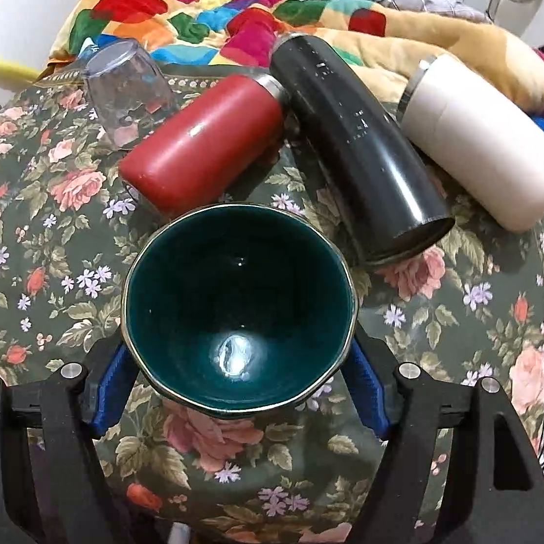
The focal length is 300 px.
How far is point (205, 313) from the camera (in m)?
0.12
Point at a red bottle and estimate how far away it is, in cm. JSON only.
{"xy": [187, 163], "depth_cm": 16.4}
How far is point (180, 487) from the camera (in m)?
0.13
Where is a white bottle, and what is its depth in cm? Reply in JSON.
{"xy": [454, 114], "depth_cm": 15.4}
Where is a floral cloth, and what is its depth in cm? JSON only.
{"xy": [8, 284], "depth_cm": 19.9}
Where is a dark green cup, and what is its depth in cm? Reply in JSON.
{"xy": [239, 302], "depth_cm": 12.6}
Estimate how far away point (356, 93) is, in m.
0.17
